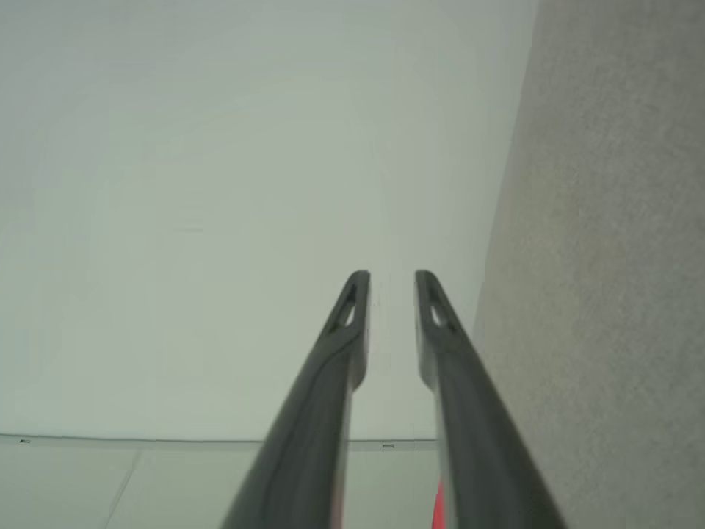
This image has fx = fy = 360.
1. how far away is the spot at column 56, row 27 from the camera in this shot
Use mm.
About 495 millimetres from the camera.
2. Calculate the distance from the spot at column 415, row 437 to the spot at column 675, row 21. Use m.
Straight line: 1.143 metres.
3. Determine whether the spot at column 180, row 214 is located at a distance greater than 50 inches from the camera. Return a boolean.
false
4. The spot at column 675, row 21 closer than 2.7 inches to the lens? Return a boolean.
false
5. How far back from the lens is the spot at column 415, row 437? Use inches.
42.6 inches from the camera.
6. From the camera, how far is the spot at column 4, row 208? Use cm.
Roughly 66.9 centimetres from the viewpoint.
